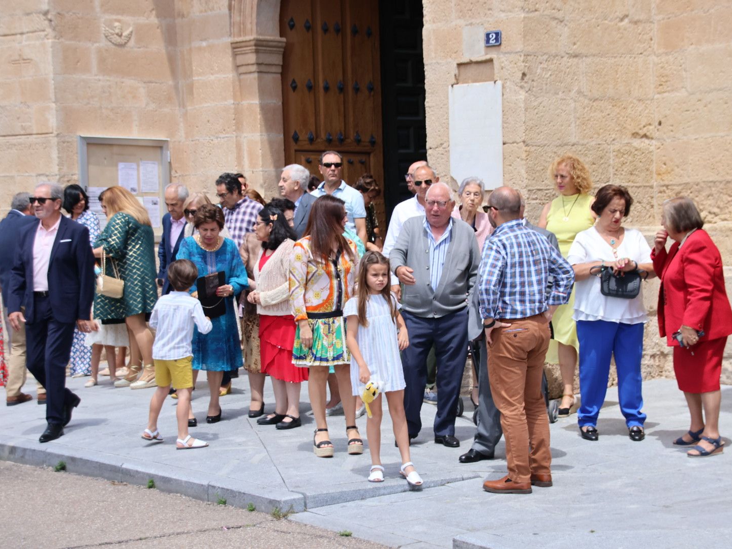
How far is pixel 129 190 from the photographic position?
36.9 ft

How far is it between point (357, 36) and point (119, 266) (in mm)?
3702

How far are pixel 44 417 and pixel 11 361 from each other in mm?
1012

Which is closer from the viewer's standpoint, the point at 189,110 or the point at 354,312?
the point at 354,312

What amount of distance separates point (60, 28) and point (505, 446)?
6.90 m

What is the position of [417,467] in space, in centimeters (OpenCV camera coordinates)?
(31, 116, 644)

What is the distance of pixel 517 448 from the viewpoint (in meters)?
5.83

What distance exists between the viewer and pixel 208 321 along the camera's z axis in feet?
24.3

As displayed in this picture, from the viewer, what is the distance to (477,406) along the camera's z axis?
8.02 m

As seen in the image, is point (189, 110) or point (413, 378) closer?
point (413, 378)

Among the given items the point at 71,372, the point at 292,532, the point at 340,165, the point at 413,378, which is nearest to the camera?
the point at 292,532

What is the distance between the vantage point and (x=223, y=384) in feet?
30.5

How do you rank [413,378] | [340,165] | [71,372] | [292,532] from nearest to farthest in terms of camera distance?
1. [292,532]
2. [413,378]
3. [340,165]
4. [71,372]

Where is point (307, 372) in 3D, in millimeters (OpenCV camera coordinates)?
(-432, 721, 7931)

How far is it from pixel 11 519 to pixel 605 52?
5932mm

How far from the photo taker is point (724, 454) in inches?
257

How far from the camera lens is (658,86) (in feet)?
30.0

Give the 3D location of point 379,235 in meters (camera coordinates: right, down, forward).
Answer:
(0.15, -0.41, 11.27)

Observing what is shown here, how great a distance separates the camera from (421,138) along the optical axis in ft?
39.5

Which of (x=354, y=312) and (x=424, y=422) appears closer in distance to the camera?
(x=354, y=312)

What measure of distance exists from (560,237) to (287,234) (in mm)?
1982

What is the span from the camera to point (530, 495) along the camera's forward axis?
5818mm

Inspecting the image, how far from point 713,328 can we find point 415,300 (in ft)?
6.13
